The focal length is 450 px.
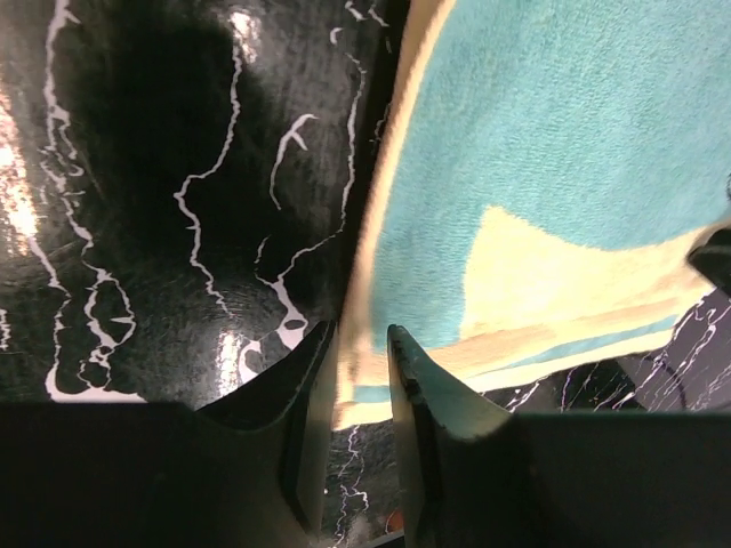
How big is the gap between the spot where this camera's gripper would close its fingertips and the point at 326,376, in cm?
2.7

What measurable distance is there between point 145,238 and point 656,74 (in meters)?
0.170

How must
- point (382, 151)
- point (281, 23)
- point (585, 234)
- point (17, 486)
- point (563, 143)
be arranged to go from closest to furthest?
point (17, 486) → point (281, 23) → point (382, 151) → point (563, 143) → point (585, 234)

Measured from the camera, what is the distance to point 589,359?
10.28 inches

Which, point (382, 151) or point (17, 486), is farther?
point (382, 151)

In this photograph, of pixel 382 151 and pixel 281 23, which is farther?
pixel 382 151

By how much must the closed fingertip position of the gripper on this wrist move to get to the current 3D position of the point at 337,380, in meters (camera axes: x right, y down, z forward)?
(-0.009, 0.019, 0.017)

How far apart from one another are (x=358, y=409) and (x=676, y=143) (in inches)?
6.66

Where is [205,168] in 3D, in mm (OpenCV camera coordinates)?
(-41, -28, 111)

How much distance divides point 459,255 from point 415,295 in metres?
0.022

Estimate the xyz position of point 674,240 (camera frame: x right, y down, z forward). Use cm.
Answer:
(15.3, -1.9, 21.9)

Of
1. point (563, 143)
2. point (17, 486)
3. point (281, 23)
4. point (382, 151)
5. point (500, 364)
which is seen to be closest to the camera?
point (17, 486)

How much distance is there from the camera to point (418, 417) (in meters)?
0.081

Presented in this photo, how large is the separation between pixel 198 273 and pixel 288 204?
0.032 metres

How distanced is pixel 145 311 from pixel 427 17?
0.356 ft

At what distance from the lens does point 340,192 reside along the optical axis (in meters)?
0.132

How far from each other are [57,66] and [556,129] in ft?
0.451

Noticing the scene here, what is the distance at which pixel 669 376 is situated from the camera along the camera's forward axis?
359 mm

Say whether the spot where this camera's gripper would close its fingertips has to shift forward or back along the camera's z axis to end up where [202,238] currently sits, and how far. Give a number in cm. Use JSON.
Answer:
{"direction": "back", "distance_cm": 2.8}

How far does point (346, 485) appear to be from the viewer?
9.28 inches

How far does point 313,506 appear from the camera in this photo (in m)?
0.106

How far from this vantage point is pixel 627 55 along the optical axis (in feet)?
0.459

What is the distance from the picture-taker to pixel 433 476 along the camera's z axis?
64 mm

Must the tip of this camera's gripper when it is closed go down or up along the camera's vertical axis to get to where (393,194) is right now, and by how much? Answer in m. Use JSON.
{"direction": "up", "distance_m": 0.045}

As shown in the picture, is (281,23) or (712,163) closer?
(281,23)

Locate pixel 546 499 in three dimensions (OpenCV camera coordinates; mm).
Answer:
(14, 17, 34)

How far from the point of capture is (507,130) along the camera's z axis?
0.139m
